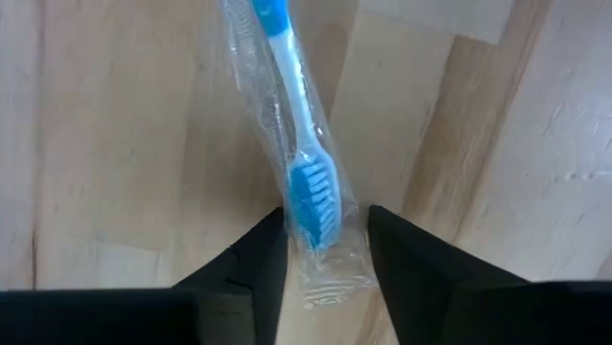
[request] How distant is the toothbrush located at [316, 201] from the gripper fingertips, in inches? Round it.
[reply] about 1 in
